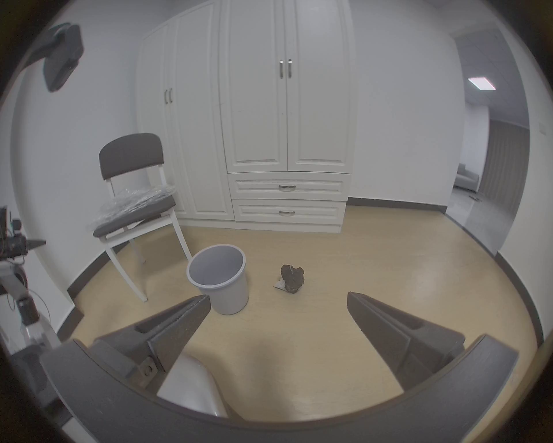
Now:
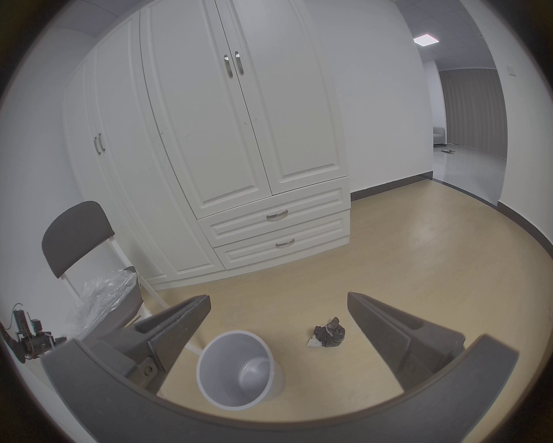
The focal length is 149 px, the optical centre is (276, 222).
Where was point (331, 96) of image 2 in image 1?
[352, 109]
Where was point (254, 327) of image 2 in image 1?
hidden
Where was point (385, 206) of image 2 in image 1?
[386, 218]
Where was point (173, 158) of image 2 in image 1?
[225, 124]
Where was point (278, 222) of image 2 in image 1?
[286, 193]
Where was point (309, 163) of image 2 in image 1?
[322, 155]
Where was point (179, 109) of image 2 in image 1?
[238, 90]
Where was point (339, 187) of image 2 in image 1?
[341, 180]
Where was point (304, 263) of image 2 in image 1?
[297, 235]
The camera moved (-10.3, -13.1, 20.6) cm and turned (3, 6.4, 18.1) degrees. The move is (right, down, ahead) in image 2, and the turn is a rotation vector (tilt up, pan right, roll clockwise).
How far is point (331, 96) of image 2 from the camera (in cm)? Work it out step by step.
Match in image 1: (352, 109)
Lens distortion: too large to triangulate
Estimated depth ≈ 50.9 cm
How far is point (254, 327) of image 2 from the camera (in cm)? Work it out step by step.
Match in image 1: hidden, so can't triangulate
Estimated depth ≈ 59.9 cm
